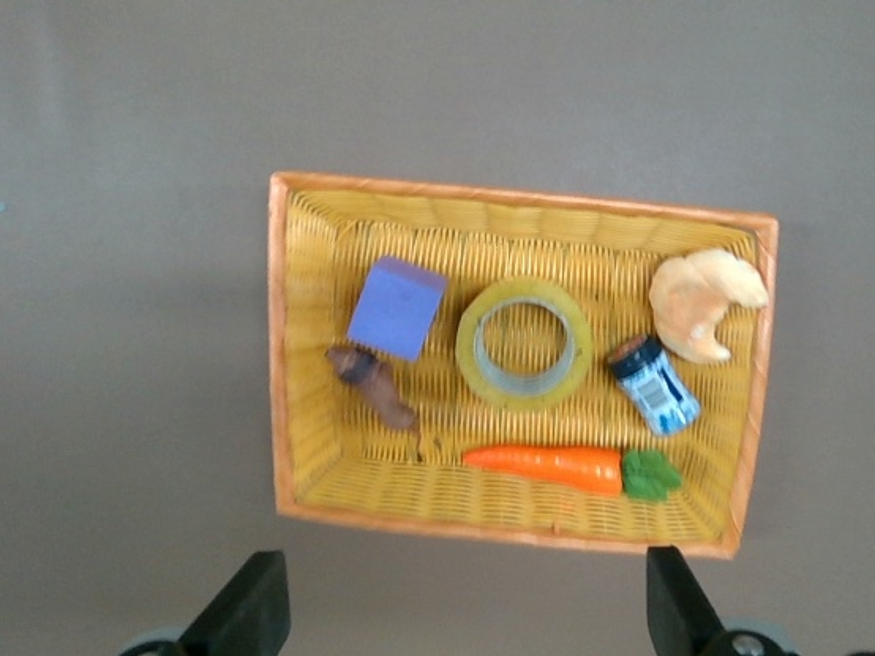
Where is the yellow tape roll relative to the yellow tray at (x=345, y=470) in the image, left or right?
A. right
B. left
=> A
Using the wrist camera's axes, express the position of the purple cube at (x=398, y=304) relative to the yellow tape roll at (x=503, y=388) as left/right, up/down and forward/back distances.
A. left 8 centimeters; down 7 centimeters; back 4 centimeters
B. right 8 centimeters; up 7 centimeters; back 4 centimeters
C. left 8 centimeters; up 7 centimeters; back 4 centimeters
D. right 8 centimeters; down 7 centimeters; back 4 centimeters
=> C
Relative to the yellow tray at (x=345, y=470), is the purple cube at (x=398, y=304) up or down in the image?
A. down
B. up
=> B
